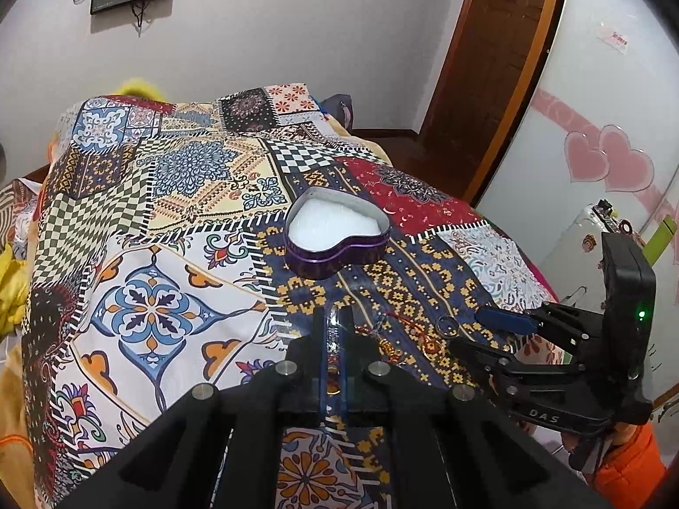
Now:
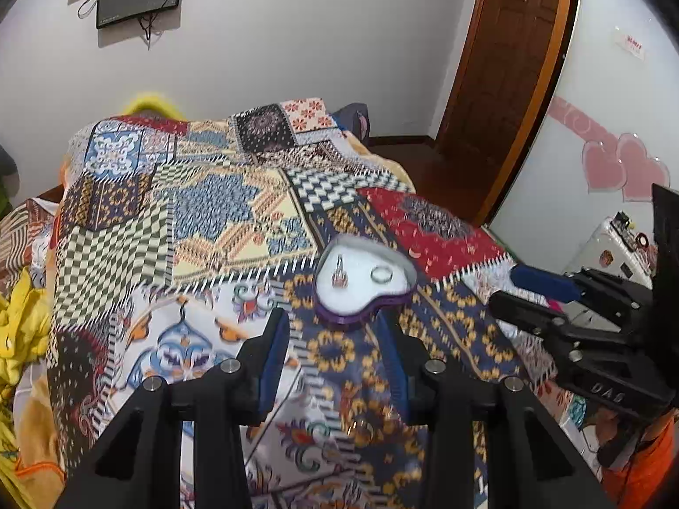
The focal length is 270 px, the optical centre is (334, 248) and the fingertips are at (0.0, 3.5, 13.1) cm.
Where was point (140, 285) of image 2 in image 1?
[115, 233]
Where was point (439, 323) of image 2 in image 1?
[415, 273]
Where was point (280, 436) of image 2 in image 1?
[241, 375]
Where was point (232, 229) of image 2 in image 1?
[209, 186]
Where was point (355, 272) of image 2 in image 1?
[327, 218]
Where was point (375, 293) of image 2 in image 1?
[346, 236]
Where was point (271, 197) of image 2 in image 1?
[250, 159]
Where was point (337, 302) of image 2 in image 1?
[307, 242]
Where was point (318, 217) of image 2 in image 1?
[294, 178]
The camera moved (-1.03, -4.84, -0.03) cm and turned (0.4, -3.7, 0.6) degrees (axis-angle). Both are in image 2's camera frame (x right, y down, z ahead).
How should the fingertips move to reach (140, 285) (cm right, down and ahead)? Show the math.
Match in image 1: (115, 233)
Lens distortion: too large to triangulate
Depth by eye: about 21.8 cm
Right of the camera: about -19.5 cm
Down from the camera: about 3.7 cm
From the fingertips = (right, down, depth) - fingertips = (-19.5, 3.7, 21.8) - (0.0, 3.5, 13.1) = (-19.5, 0.2, 8.7) cm
Is that point where the fingertips would close? no
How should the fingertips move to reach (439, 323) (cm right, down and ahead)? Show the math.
Match in image 1: (415, 273)
Lens distortion: too large to triangulate
Depth by eye: about 23.9 cm
Right of the camera: about 10.2 cm
Down from the camera: about 7.2 cm
From the fingertips = (right, down, depth) - fingertips = (10.2, 7.2, 23.9) - (0.0, 3.5, 13.1) = (10.2, 3.7, 10.8) cm
Is that point where the fingertips would close? no
